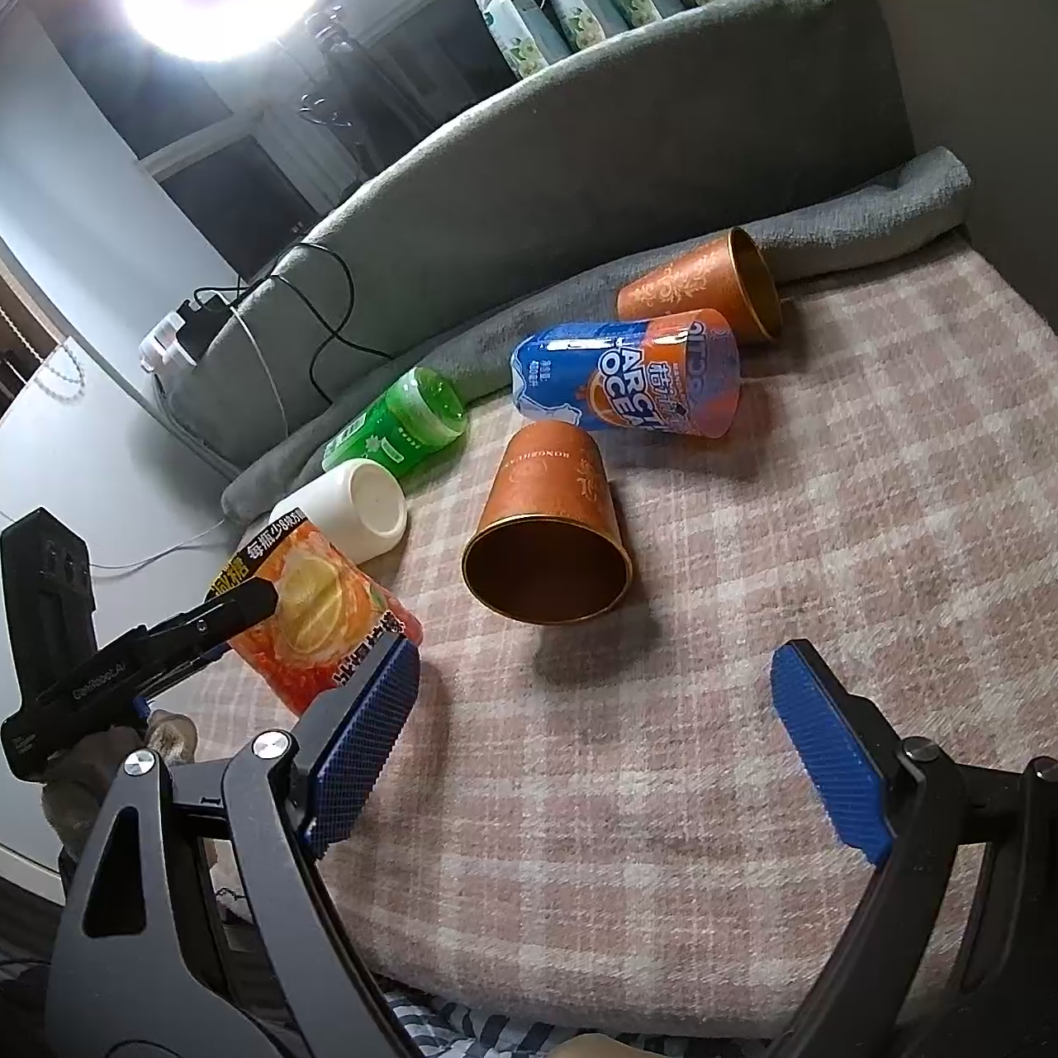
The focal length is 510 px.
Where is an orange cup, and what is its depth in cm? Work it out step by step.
Position in the image: (544, 556)
Opposite edges: (524, 621), (597, 446)
Size in the image = √((597 - 524)² + (621 - 446)²) = 190 px
Real size ≈ 9.2 cm
Distance from the camera = focal length × real size / size in the image = 510 × 9.2 / 190 = 24.7 cm
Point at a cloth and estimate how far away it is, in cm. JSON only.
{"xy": [595, 832], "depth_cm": 17.0}
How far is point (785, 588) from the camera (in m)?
0.192
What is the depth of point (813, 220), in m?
0.259
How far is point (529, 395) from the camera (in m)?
0.282
